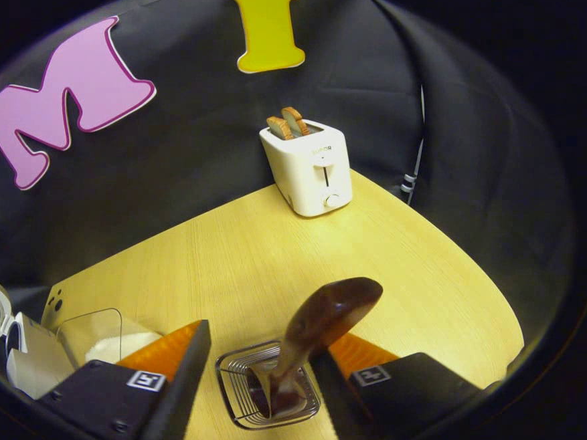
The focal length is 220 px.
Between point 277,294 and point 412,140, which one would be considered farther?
point 412,140

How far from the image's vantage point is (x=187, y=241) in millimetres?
427

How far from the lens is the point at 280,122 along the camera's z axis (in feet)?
1.192

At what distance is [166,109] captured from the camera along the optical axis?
11.32 inches

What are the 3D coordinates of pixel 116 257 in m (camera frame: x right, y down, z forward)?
(-0.465, 0.108, 0.424)

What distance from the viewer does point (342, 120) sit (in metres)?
0.485

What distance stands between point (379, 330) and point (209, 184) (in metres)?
0.456

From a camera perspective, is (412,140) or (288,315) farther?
(412,140)

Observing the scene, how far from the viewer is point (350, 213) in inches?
16.12

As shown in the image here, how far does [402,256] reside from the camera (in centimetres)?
31.0

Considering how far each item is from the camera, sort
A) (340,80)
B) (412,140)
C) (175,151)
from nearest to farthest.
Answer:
(175,151) → (340,80) → (412,140)

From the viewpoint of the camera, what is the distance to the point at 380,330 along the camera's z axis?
0.226m

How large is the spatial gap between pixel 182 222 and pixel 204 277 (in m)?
0.220

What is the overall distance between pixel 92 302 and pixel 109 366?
498mm

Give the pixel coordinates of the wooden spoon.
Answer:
(315, 334)

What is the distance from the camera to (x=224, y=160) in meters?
0.439

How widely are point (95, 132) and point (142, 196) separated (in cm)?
19.9

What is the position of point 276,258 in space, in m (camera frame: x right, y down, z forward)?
(-0.028, 0.073, 0.356)

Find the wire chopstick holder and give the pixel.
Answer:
(235, 390)
